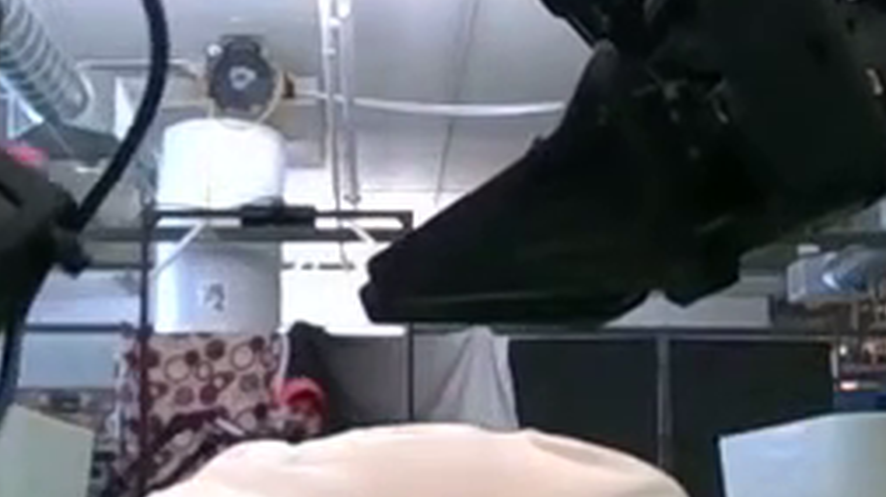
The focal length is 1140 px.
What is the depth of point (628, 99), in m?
0.27
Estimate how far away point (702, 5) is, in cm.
23.1
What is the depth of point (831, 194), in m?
0.23
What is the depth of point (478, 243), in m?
0.29
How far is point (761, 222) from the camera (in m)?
0.24
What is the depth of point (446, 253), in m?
0.29
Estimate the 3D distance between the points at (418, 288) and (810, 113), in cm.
10.2
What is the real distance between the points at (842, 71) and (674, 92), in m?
0.06
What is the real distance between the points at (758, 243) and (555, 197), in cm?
5.7
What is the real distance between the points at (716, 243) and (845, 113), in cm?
9.0
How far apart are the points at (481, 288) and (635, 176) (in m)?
0.05
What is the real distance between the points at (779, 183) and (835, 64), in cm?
2.6
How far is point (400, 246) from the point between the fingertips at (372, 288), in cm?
2.5
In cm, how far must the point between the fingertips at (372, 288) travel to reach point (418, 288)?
2.6
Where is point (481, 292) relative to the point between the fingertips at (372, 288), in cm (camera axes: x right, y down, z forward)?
2.7, 0.3, -2.3
